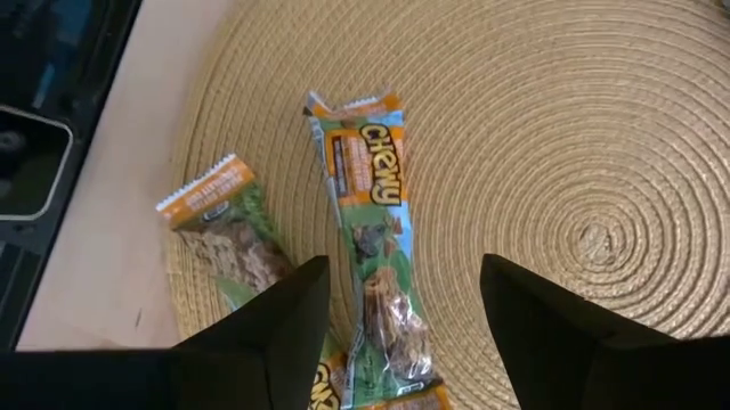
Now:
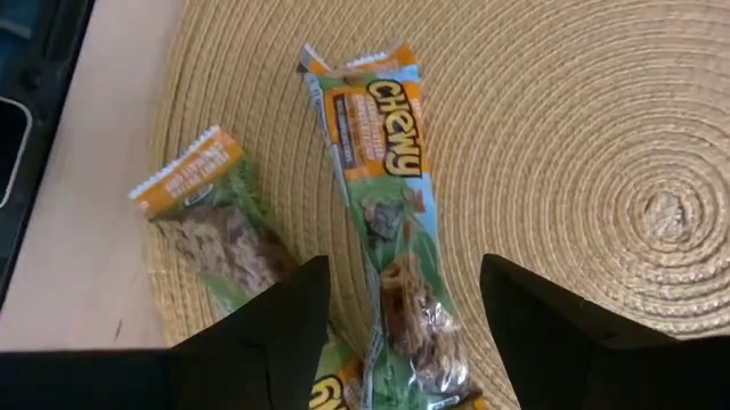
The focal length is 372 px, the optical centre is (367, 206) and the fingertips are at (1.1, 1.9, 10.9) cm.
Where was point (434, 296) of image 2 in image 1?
[407, 302]
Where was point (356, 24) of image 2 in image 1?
[353, 72]
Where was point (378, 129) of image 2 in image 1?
[367, 165]
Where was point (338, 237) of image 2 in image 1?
[330, 251]
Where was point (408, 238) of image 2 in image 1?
[388, 255]
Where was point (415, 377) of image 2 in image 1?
[389, 366]
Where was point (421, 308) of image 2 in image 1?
[395, 311]
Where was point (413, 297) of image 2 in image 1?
[389, 302]
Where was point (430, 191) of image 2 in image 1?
[408, 217]
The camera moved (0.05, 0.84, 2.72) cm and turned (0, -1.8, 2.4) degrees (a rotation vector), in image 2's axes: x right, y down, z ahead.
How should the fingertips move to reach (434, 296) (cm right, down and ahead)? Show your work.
Match in image 1: (407, 302)
Lens distortion: small
Without the rotation = (407, 302) rotated by (0, 1.8, -2.4) degrees = (423, 300)
Parallax in x = 423 − 434 = -11 px
Pixels from centre = 423 − 367 = 56 px
Depth = (focal length × move right − pixels from centre × move ahead) ÷ parallax = (372 × 0.05 − 56 × 2.72) ÷ (-11) = (18.6 − 152.32) ÷ (-11) = -133.72 ÷ (-11) = 12.2 cm
Right of the camera = (x − centre x) × depth ÷ focal length = (434 − 367) × 12.2 ÷ 372 = 2.2 cm
Down from the camera = (y − centre y) × depth ÷ focal length = (296 − 206) × 12.2 ÷ 372 = 3.0 cm
Offset = (right, down, depth) − fingertips = (2.2, 3.0, 12.2) − (1.1, 1.9, 10.9) = (1.1, 1.1, 1.3) cm
Would closing now pinch that exact spot? maybe
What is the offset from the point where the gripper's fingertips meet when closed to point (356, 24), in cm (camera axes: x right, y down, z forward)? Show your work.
Match in image 1: (353, 72)
Lens distortion: small
Without the rotation = (353, 72) rotated by (0, 1.8, -2.4) degrees = (359, 73)
Parallax in y = 73 − 24 = 49 px
Pixels from centre = 73 − 206 = -133 px
Depth = (focal length × move down − pixels from centre × move ahead) ÷ parallax = (372 × 0.84 − (-133) × 2.72) ÷ 49 = (312.48 − (-361.76)) ÷ 49 = 674.24 ÷ 49 = 13.8 cm
Right of the camera = (x − centre x) × depth ÷ focal length = (356 − 367) × 13.8 ÷ 372 = -0.4 cm
Down from the camera = (y − centre y) × depth ÷ focal length = (24 − 206) × 13.8 ÷ 372 = -6.8 cm
Offset = (right, down, depth) − fingertips = (-0.4, -6.8, 13.8) − (1.1, 1.9, 10.9) = (-1.5, -8.7, 2.9) cm
Would closing now pinch that exact spot? no
